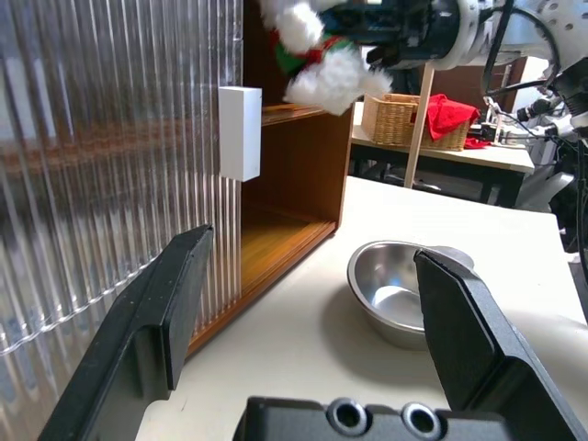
The z-distance from the camera to the point at (x=381, y=60) is thirty centimetres.
The z-distance from the camera to the point at (x=512, y=300) is thirty-seven centimetres.
The z-distance from the camera to the point at (x=310, y=425) is six centimetres.
The z-distance from the camera to the point at (x=138, y=150) is nineteen centimetres.
The z-distance from the camera to the point at (x=443, y=332) is nine centimetres.
The z-distance from the camera to the point at (x=479, y=388) is seven centimetres.
